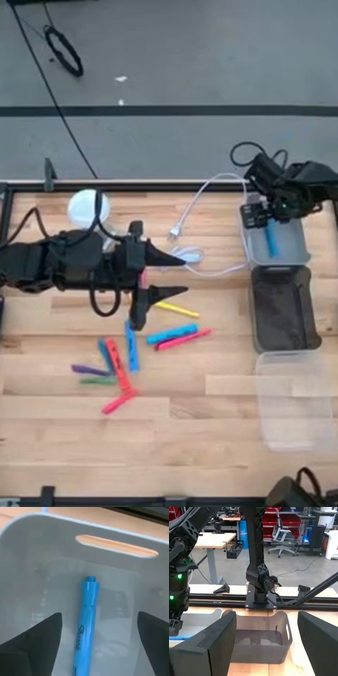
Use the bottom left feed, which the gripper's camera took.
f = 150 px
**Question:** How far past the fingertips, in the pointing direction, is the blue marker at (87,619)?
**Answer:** 32 mm

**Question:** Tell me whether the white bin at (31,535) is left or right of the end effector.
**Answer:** Left

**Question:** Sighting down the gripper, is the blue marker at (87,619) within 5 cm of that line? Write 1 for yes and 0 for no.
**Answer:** 1

